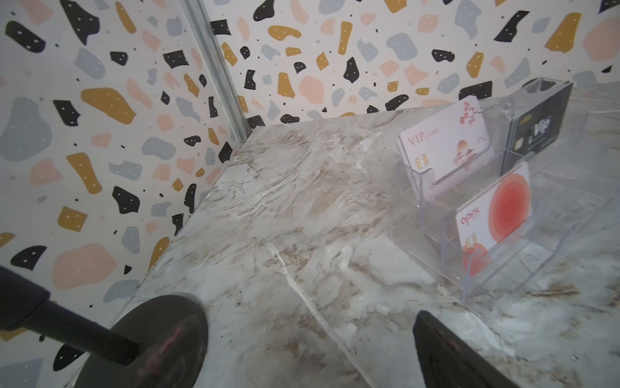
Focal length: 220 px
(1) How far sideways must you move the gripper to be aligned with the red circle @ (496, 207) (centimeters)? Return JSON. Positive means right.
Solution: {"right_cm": 14.6}
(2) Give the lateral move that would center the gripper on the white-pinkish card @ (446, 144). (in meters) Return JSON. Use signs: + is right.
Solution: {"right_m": 0.117}
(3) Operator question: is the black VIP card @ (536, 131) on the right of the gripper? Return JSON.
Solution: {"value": true}
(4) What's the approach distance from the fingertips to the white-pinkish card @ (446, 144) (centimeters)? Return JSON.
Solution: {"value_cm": 12.0}
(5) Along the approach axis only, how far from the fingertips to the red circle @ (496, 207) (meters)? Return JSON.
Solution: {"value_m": 0.085}
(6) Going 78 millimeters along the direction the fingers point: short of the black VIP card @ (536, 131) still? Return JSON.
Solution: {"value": true}
